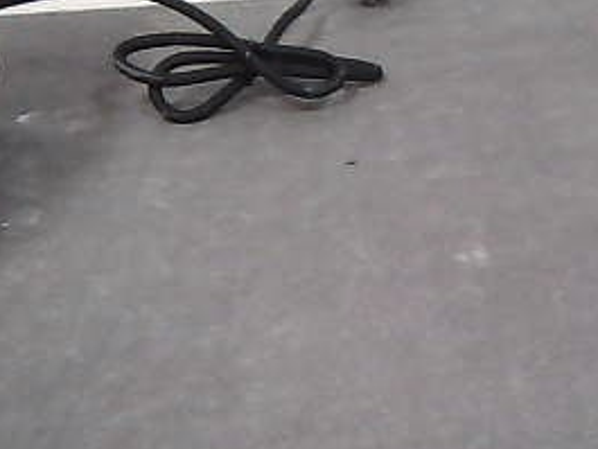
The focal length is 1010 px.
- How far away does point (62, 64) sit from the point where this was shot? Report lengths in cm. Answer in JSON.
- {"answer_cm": 64.9}
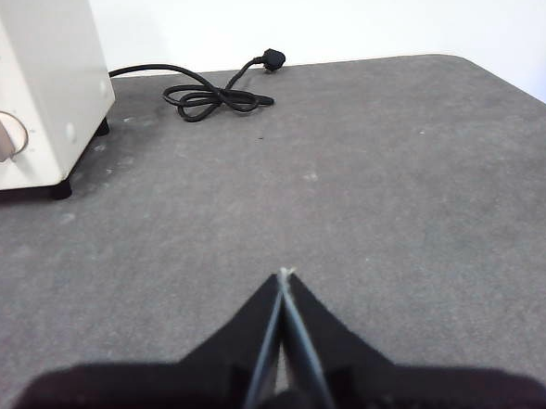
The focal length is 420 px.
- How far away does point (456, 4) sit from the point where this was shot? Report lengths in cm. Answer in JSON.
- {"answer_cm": 69.3}
